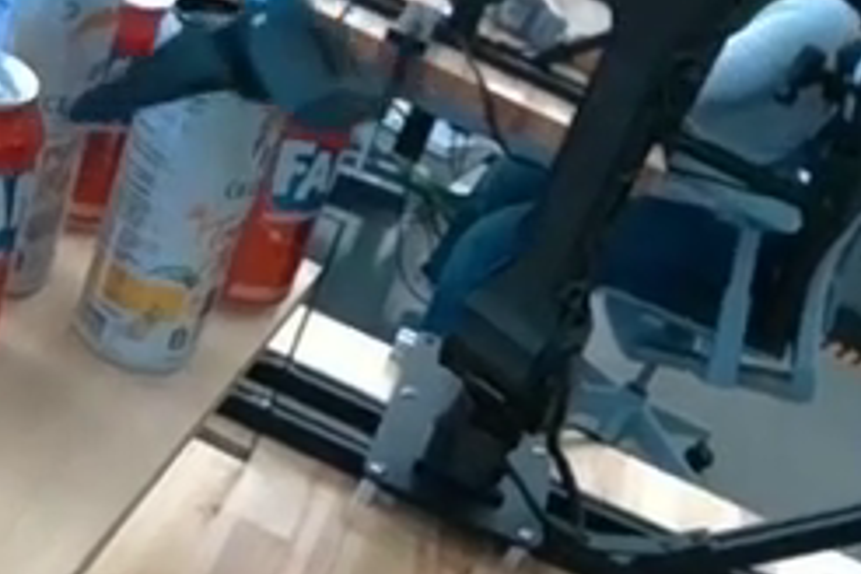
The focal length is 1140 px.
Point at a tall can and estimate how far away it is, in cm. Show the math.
Pixel: (201, 141)
Opposite edges: (110, 210), (234, 247)
Apparent span = √((234 - 110)² + (247 - 210)²) = 129 px
Actual span ≈ 5.3 cm
Depth = focal length · actual span / apparent span = 1140 · 5.3 / 129 = 46.8 cm
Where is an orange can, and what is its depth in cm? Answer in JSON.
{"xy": [302, 183], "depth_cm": 54.4}
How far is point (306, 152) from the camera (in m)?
0.53
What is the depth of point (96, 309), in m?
0.49
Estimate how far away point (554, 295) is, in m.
0.68
